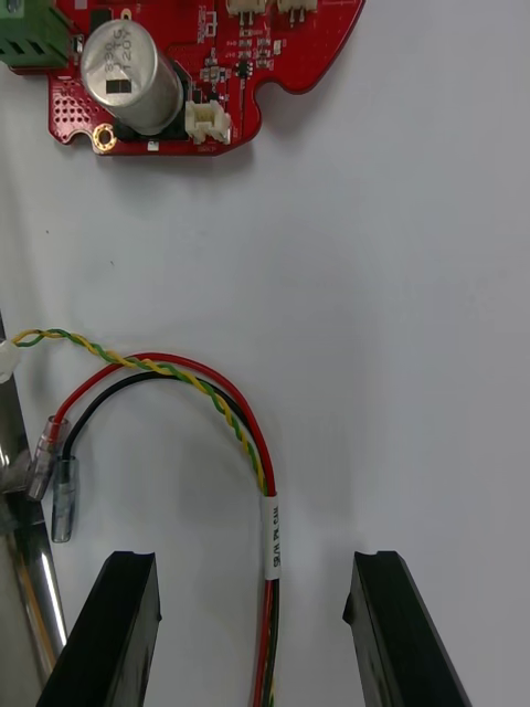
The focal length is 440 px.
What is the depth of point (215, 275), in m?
0.11
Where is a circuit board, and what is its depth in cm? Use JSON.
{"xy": [165, 66], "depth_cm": 8.5}
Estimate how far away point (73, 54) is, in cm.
9.9
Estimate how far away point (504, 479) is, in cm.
11.8
